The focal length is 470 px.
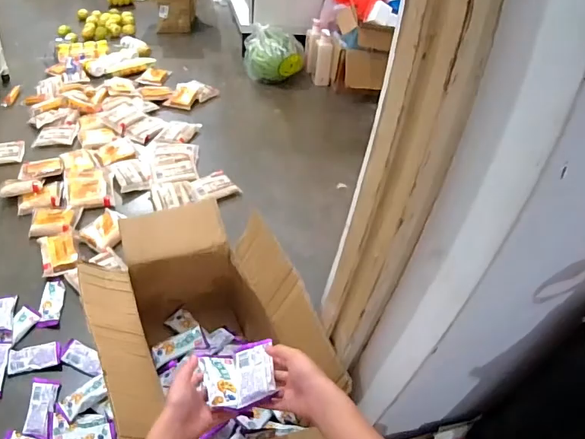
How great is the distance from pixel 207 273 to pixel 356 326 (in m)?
0.380

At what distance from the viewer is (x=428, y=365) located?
455 mm

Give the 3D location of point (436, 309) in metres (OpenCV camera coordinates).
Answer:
(0.138, 0.081, 0.424)

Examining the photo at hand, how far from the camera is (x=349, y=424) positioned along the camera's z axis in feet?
1.420

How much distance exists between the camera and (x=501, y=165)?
1.073 ft

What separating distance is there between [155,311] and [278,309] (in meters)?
0.289

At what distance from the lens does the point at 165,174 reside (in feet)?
3.994

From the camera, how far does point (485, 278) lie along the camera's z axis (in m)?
0.355

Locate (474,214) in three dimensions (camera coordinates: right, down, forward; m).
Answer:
(0.151, -0.006, 0.365)

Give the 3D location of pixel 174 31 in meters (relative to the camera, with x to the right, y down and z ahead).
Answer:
(-0.506, -0.871, 1.988)

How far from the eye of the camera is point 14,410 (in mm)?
715

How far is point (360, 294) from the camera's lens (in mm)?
543

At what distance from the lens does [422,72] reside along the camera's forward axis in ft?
1.217

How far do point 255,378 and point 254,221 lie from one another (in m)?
0.321

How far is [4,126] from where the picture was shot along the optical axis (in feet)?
4.510

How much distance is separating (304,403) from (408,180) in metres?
0.262
